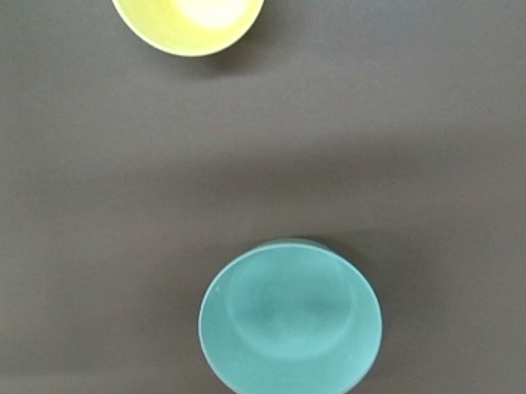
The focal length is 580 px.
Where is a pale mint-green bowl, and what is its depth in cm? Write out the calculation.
Position in the image: (291, 320)
Opposite edges: (198, 324), (380, 324)
Size in the image = 380 - 198 = 182 px
Actual size ~ 12.5 cm
Depth = focal length * actual size / size in the image = 580 * 12.5 / 182 = 39.8 cm
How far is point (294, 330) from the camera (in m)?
0.426
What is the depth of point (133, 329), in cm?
42.9
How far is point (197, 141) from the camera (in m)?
0.377
